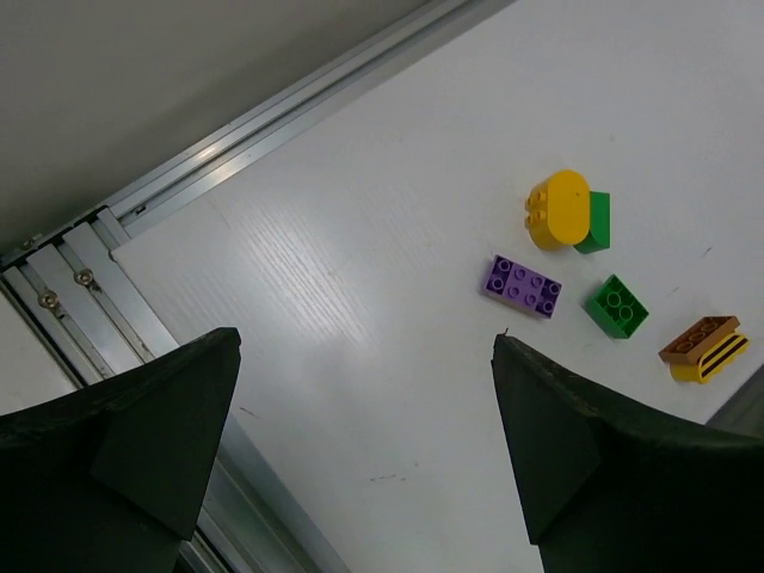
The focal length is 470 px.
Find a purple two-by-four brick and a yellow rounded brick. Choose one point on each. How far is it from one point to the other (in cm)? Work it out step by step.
Purple two-by-four brick: at (513, 283), depth ≈ 38.2 cm
Yellow rounded brick: at (558, 221), depth ≈ 38.1 cm
Difference across the image ≈ 6.2 cm
Depth difference = 38.2 - 38.1 = 0.1 cm
Total distance = sqrt(difference across the image^2 + depth difference^2) = sqrt(6.2^2 + 0.1^2) = 6.2 cm
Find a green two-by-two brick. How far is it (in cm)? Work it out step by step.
Location: (598, 239)
Edges: (592, 191), (592, 252)
Span in the image = 252 - 191 = 61 px
Physical span ≈ 5.1 cm
Depth = focal length * physical span / span in the image = 470 * 5.1 / 61 = 39.3 cm
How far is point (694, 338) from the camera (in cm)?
41.9
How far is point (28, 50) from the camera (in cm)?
23.0
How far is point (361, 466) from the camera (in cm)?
36.6
